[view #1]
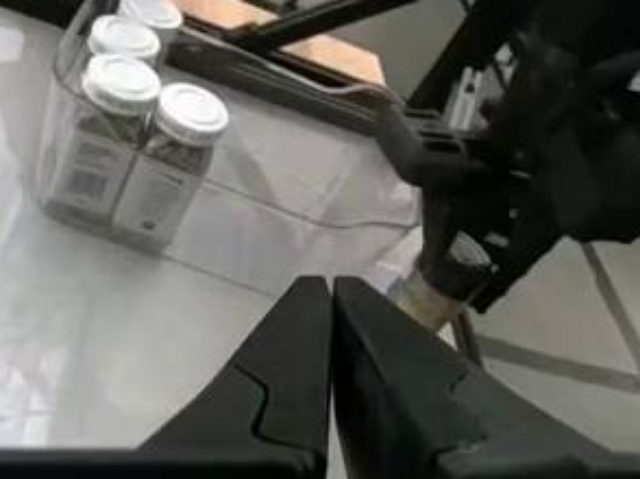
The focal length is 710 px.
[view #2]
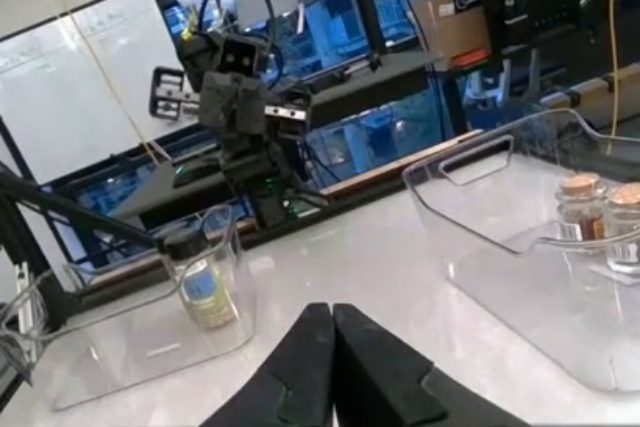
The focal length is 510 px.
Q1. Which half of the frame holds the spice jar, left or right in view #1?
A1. Left

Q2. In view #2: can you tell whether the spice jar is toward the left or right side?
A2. Left

